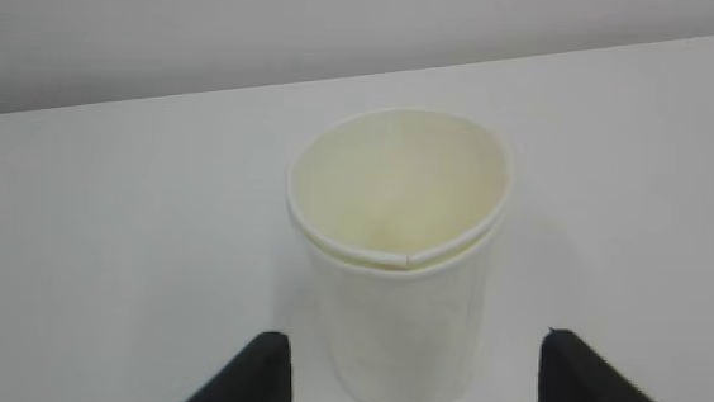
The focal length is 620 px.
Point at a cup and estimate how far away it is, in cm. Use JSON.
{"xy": [398, 193], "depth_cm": 22.7}
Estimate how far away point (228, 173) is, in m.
0.337
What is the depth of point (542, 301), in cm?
26.0
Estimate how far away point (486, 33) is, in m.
0.448
